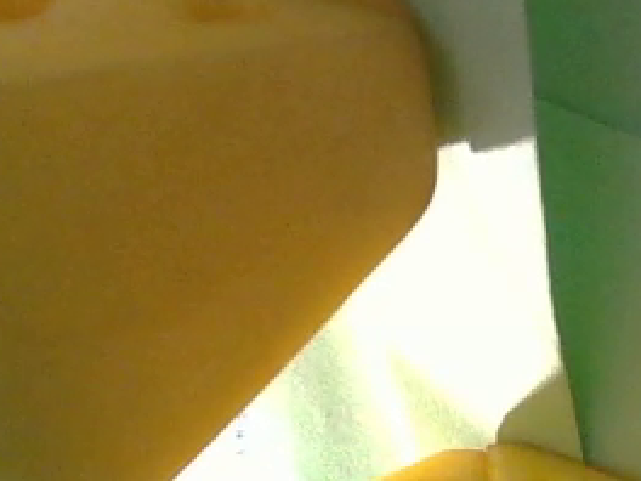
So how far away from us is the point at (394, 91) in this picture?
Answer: 64 millimetres
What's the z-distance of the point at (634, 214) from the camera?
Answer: 74 millimetres
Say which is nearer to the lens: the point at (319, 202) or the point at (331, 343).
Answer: the point at (319, 202)
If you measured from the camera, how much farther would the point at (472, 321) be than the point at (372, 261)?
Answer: 23 millimetres
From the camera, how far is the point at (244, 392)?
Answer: 64 millimetres
